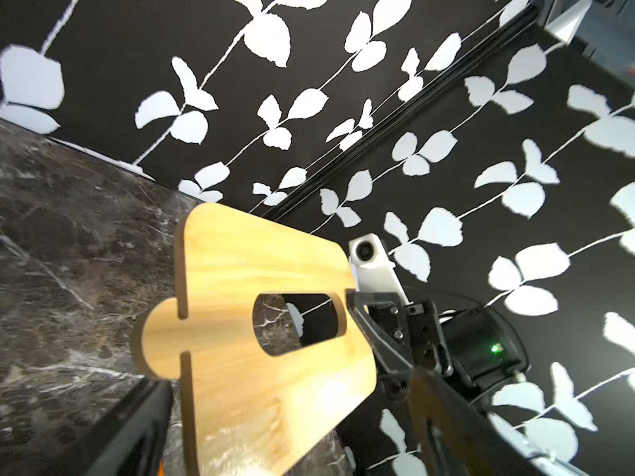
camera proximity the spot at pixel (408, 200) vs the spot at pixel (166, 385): the spot at pixel (166, 385)
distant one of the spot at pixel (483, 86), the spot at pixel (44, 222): the spot at pixel (483, 86)
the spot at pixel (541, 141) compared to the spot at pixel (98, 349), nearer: the spot at pixel (98, 349)
